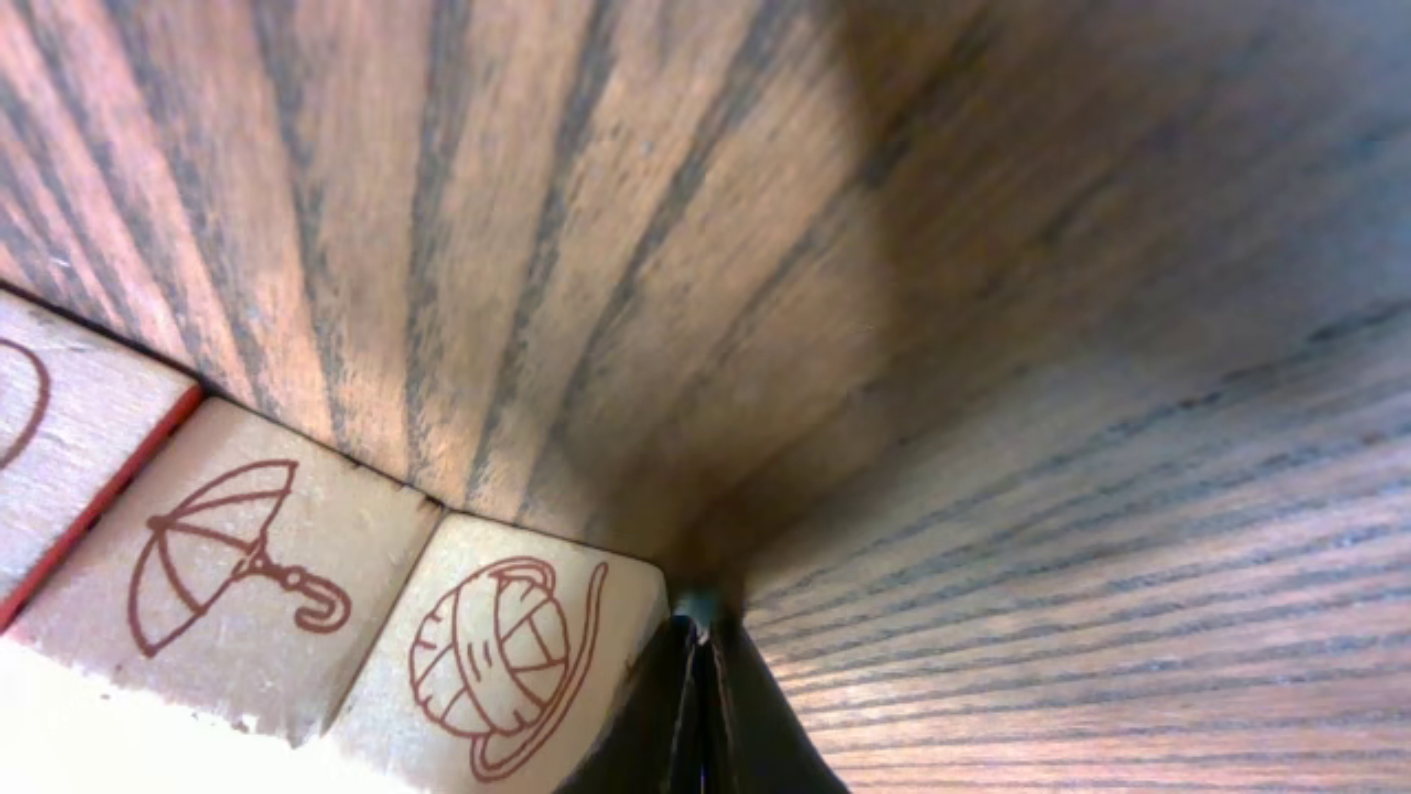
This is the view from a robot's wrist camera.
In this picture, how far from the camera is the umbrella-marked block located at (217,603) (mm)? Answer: The umbrella-marked block located at (217,603) appears at a camera distance of 74 millimeters.
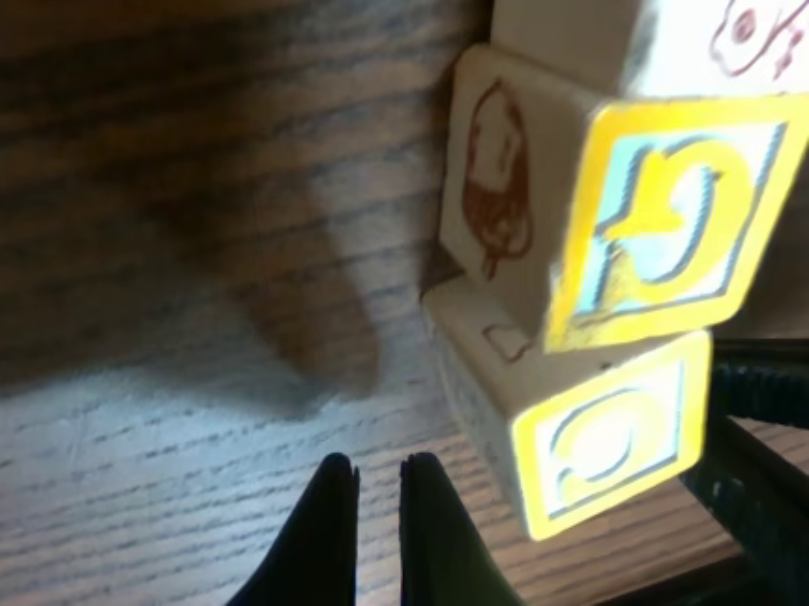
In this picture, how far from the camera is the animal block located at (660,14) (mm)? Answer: The animal block located at (660,14) appears at a camera distance of 54 millimeters.
